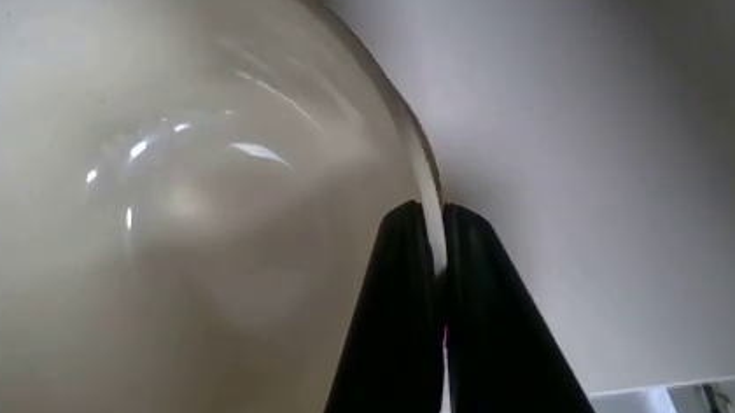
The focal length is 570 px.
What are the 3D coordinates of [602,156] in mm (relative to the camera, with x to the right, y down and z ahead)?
(84, -18, 202)

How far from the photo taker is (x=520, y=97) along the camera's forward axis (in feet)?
0.688

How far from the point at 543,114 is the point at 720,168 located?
2.46 inches

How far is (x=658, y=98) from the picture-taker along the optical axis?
202mm

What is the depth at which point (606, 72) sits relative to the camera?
0.678 feet

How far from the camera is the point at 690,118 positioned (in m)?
0.198

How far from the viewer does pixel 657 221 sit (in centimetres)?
19.2

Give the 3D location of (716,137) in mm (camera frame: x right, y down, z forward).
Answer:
(121, -24, 194)

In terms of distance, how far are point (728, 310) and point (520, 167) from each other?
8.3 centimetres

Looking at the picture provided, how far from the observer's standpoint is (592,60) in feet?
0.682

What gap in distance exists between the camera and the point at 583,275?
195 mm

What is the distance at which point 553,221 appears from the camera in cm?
20.2

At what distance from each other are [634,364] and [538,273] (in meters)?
0.044

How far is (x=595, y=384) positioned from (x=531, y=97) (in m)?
0.104
